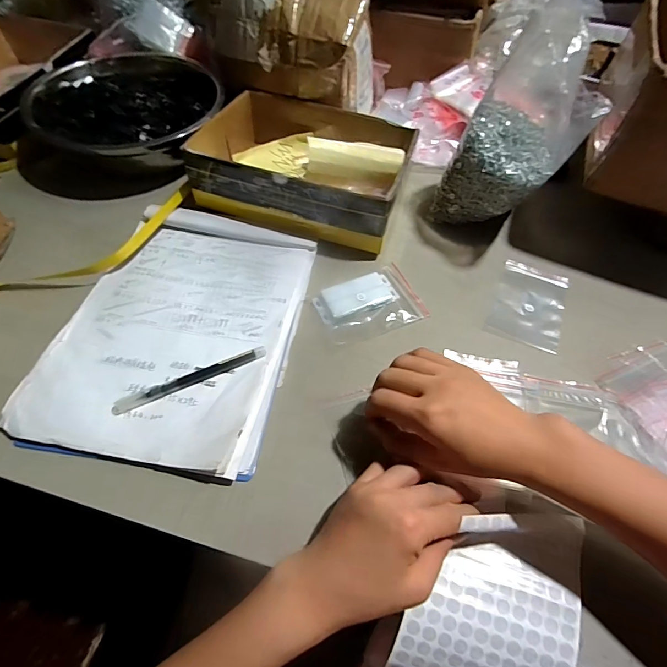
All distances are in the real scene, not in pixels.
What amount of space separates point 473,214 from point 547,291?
13.3 cm

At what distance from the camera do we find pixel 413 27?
620 millimetres

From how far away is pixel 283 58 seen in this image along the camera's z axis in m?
0.52

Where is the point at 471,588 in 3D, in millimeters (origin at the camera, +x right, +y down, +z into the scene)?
(105, 195, 288)

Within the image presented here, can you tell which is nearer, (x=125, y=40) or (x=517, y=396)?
(x=517, y=396)

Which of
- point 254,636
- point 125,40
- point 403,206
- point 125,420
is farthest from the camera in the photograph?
point 125,40

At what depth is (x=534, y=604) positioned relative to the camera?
28.1cm

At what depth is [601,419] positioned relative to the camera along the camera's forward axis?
37.3cm

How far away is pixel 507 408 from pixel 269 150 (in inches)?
18.29

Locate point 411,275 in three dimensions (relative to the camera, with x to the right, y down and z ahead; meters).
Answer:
(0.092, -0.067, 0.468)

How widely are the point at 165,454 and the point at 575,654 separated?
0.35m

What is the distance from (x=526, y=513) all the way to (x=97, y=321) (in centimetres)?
44.5

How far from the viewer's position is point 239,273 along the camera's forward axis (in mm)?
460

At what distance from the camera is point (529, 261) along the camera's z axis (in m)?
0.50

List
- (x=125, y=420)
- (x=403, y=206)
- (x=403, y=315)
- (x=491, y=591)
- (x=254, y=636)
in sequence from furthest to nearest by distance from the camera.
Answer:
(x=403, y=206) → (x=403, y=315) → (x=125, y=420) → (x=491, y=591) → (x=254, y=636)

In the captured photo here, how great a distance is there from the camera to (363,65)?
21.89 inches

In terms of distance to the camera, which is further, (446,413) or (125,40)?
(125,40)

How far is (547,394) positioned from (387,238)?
0.26m

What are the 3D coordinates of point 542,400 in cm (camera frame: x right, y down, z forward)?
(20.8, 6.7, 38.3)

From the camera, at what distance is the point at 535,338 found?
1.412 feet

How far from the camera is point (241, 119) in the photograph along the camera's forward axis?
56.8cm

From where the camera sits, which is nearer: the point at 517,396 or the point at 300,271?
the point at 517,396
